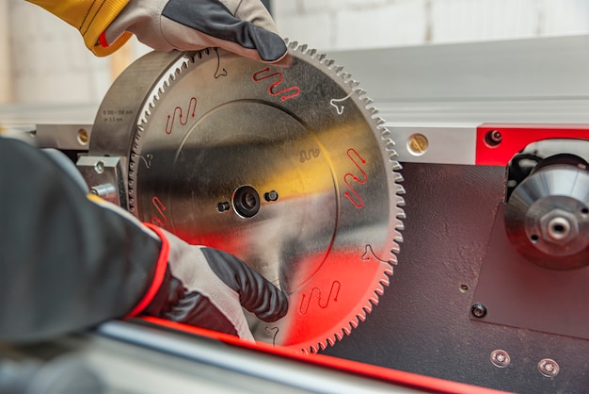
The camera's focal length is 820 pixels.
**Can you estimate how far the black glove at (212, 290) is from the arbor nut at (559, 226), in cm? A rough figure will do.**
Roughly 38 cm.

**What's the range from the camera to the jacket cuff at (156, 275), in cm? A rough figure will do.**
It's 81 cm away.

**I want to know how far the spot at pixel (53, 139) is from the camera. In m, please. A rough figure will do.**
The spot at pixel (53, 139) sits about 1.18 m away.

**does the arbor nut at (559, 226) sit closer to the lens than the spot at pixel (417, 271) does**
Yes

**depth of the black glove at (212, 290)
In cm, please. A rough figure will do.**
Its depth is about 92 cm.

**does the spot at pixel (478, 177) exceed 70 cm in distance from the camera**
Yes

